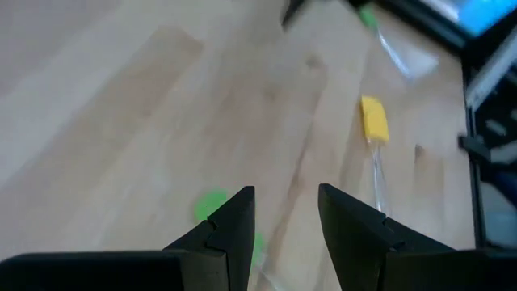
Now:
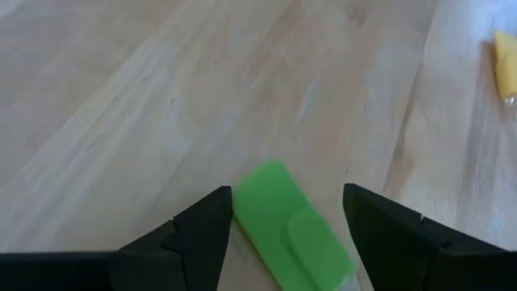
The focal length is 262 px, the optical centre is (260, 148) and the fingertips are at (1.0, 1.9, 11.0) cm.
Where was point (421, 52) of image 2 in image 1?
[312, 114]
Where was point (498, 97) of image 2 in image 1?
[364, 138]
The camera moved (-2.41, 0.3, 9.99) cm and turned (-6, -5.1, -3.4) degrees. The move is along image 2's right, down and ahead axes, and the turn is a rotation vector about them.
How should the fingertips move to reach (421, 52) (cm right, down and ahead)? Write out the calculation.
Same point in image 1: (312, 114)
Lens distortion: small
With the camera's turn undone = (312, 114) rotated by (6, 5.1, 3.4) degrees = (341, 89)
Shift in x = 341 - 421 = -80 px
Pixels from centre = 341 - 260 = 81 px
Depth = (focal length · move right - pixels from centre · move ahead) / shift = (262 · (-2.41) - 81 · 9.99) / (-80) = (-631.42 - 809.19) / (-80) = -1440.61 / (-80) = 18.0 cm
Right of the camera ≈ 11.2 cm
Down from the camera ≈ -6.7 cm
Offset = (right, down, depth) - fingertips = (11.2, -6.7, 18.0) - (1.0, 1.9, 11.0) = (10.2, -8.6, 7.0) cm
If I closed now, would that point be between the fingertips? no
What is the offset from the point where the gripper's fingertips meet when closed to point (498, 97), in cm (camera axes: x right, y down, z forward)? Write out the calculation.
Same point in image 1: (364, 138)
Lens distortion: small
With the camera's turn undone = (364, 138) rotated by (6, 5.1, 3.4) degrees = (394, 117)
Shift in x = 394 - 498 = -104 px
Pixels from centre = 394 - 260 = 134 px
Depth = (focal length · move right - pixels from centre · move ahead) / shift = (262 · (-2.41) - 134 · 9.99) / (-104) = (-631.42 - 1338.66) / (-104) = -1970.08 / (-104) = 18.9 cm
Right of the camera ≈ 17.4 cm
Down from the camera ≈ -3.7 cm
Offset = (right, down, depth) - fingertips = (17.4, -3.7, 18.9) - (1.0, 1.9, 11.0) = (16.4, -5.6, 7.9) cm
If I closed now, would that point be between the fingertips? no
